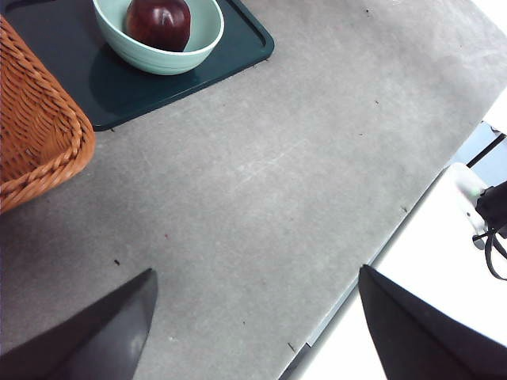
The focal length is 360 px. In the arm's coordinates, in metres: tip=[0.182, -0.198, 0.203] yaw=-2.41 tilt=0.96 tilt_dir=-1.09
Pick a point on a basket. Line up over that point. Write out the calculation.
Basket: at (46, 136)
Spot straight below the gripper: (179, 351)
Gap right in the picture ≈ -0.121 m
Gap up in the picture ≈ 0.134 m
Picture right, in the arm's axes = (cos(yaw), sin(yaw)) = (cos(-2.41), sin(-2.41)) = (-0.744, -0.668)
Picture up, in the arm's axes = (-sin(yaw), cos(yaw)) = (0.668, -0.744)
Move = gap right × picture right + gap up × picture up = -0.121 × (-0.744, -0.668) + 0.134 × (0.668, -0.744) = (0.180, -0.019) m
Target = tip + move = (0.182, -0.198) + (0.180, -0.019) = (0.362, -0.217) m
Length of the move = √(0.180² + (-0.019)²) = 0.181 m
Lined up before the move (within 0.02 m)? 0.181 ≥ 0.02, so no
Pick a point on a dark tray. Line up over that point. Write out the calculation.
Dark tray: at (113, 91)
Spot straight below the gripper: (179, 351)
Gap right in the picture ≈ -0.090 m
Gap up in the picture ≈ 0.220 m
Picture right, in the arm's axes = (cos(yaw), sin(yaw)) = (cos(-2.41), sin(-2.41)) = (-0.744, -0.668)
Picture up, in the arm's axes = (-sin(yaw), cos(yaw)) = (0.668, -0.744)
Move = gap right × picture right + gap up × picture up = -0.090 × (-0.744, -0.668) + 0.220 × (0.668, -0.744) = (0.214, -0.104) m
Target = tip + move = (0.182, -0.198) + (0.214, -0.104) = (0.396, -0.302) m
Length of the move = √(0.214² + (-0.104)²) = 0.238 m
Lined up before the move (within 0.02 m)? 0.238 ≥ 0.02, so no
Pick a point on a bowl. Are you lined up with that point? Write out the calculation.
Bowl: at (207, 17)
Spot straight below the gripper: (179, 351)
Gap right in the picture ≈ -0.017 m, after correcting for the viewing angle (in raw pixels, the point is right of the landing spot)
Gap up in the picture ≈ 0.311 m
Picture right, in the arm's axes = (cos(yaw), sin(yaw)) = (cos(-2.41), sin(-2.41)) = (-0.744, -0.668)
Picture up, in the arm's axes = (-sin(yaw), cos(yaw)) = (0.668, -0.744)
Move = gap right × picture right + gap up × picture up = -0.017 × (-0.744, -0.668) + 0.311 × (0.668, -0.744) = (0.220, -0.220) m
Target = tip + move = (0.182, -0.198) + (0.220, -0.220) = (0.402, -0.418) m
Length of the move = √(0.220² + (-0.220)²) = 0.311 m
Lined up (within 0.02 m)? 0.311 ≥ 0.02, so no
